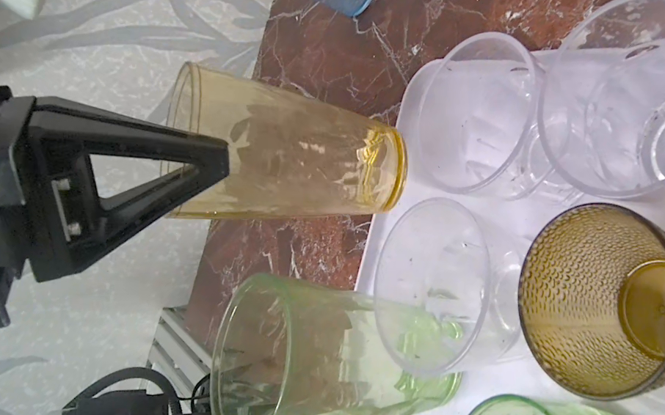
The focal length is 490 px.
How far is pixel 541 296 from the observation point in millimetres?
221

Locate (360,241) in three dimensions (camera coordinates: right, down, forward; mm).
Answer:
(29, 28, 465)

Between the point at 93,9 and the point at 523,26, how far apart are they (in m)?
0.620

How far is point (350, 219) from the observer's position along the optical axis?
48.7cm

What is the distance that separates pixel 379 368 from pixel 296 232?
0.288 metres

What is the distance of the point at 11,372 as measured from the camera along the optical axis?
2.536 feet

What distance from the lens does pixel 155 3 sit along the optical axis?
77.8cm

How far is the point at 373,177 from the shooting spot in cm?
33.6

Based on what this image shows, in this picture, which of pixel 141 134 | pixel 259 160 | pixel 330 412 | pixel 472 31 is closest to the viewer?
pixel 141 134

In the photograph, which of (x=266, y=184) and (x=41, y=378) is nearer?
(x=266, y=184)

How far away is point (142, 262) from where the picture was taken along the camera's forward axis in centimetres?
82.4

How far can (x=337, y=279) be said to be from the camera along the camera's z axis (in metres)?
0.484

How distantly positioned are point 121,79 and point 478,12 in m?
0.560

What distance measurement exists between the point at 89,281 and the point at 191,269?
13.1cm

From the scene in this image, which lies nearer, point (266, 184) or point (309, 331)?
point (309, 331)

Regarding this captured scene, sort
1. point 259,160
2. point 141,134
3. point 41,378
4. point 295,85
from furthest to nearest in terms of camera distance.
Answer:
point 41,378 > point 295,85 > point 259,160 > point 141,134

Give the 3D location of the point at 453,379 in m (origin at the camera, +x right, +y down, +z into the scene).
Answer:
(0.082, 0.107, 0.332)

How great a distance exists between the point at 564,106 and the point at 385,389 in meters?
0.181

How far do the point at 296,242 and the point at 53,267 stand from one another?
0.318 metres

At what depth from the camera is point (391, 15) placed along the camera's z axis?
1.637ft

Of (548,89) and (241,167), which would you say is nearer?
(548,89)

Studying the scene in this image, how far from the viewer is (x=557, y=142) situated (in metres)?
0.209

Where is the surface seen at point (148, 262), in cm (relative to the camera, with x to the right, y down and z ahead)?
(-25.6, 7.0, 82.8)
